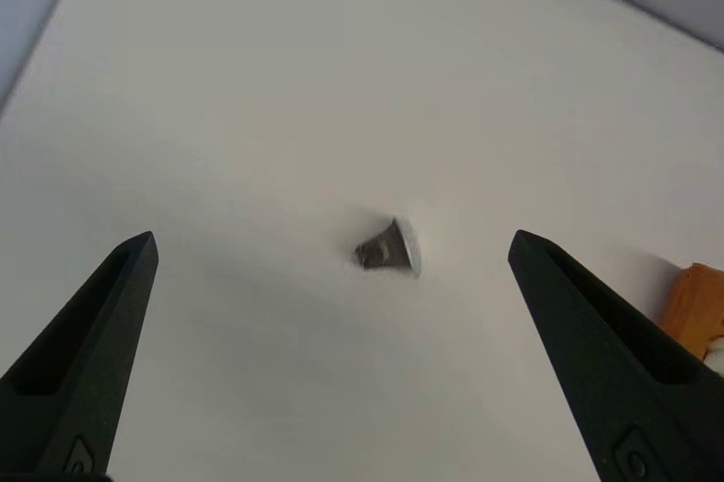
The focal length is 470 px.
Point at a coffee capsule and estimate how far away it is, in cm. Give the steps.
Position in the image: (388, 249)
Endpoints: (385, 270), (394, 218)
Size in pixels = √((394 - 385)² + (270 - 218)²) = 53 px
Real size ≈ 2.6 cm
Distance from the camera = focal length · real size / size in pixels = 470 · 2.6 / 53 = 23.1 cm
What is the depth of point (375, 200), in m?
0.26
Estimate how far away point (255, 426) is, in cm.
25.8
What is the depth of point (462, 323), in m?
0.26
